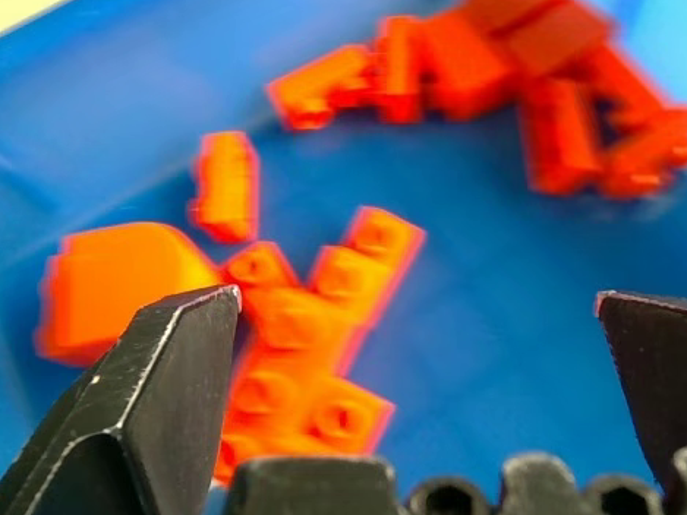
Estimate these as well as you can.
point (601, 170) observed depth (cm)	17
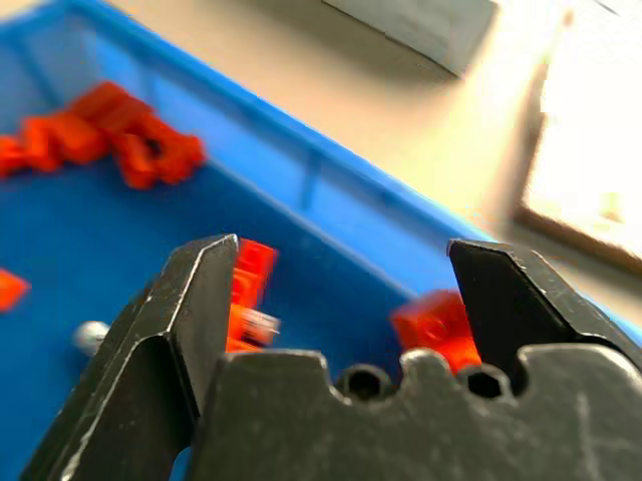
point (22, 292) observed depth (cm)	19
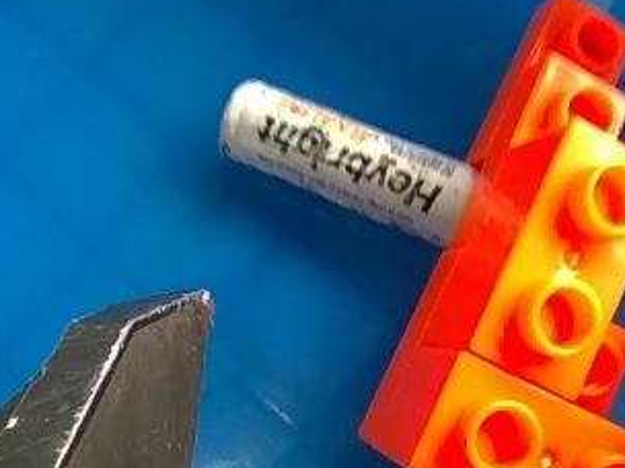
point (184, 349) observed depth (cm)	9
